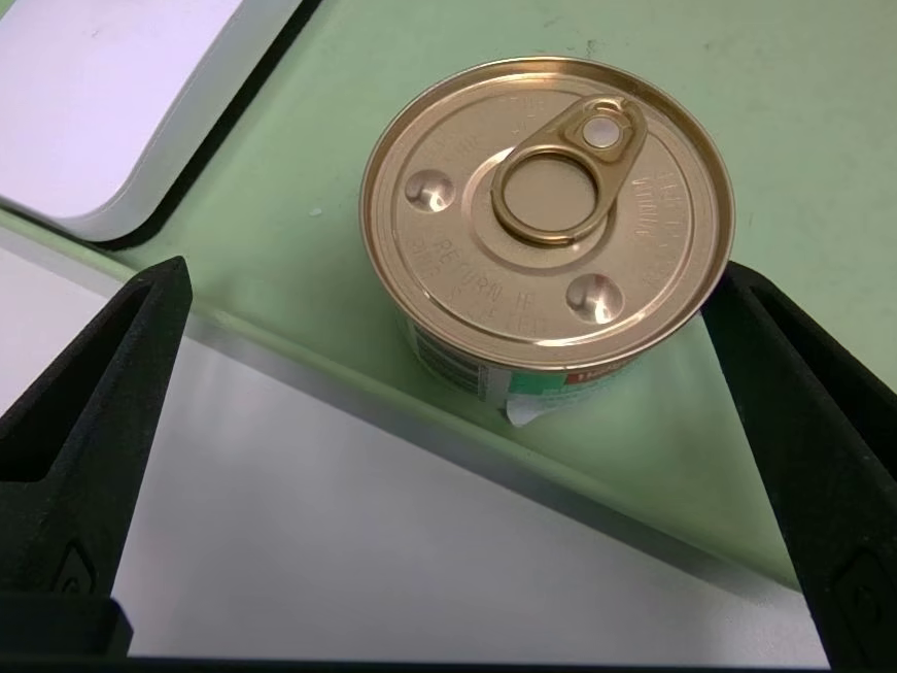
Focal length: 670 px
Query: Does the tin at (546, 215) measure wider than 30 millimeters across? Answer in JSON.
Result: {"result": true}
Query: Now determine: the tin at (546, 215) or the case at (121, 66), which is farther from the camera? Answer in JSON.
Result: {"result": "case"}
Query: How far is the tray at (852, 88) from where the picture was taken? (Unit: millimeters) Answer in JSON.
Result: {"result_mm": 165}
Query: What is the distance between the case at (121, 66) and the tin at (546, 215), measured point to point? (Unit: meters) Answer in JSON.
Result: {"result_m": 0.106}
